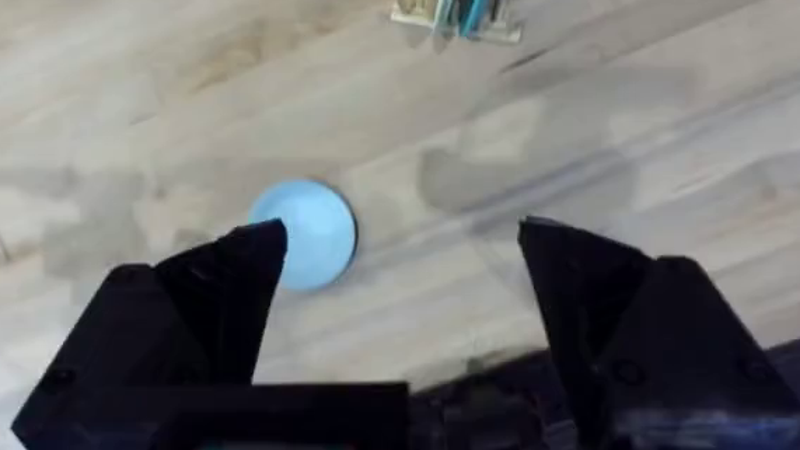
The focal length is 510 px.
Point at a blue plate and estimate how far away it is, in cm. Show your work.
Pixel: (301, 201)
Edges: (282, 183), (333, 281)
Apparent size = √((333 − 282)² + (281 − 183)²) = 110 px
True size ≈ 11.4 cm
Depth = focal length × true size ÷ apparent size = 510 × 11.4 ÷ 110 = 52.9 cm
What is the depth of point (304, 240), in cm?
52.8
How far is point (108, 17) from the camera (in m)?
0.547
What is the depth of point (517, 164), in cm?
50.3
